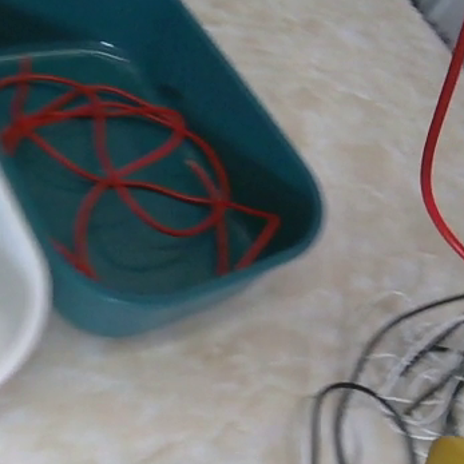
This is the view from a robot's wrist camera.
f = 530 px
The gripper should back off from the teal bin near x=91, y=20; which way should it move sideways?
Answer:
right
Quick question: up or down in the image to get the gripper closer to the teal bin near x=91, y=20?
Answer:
up
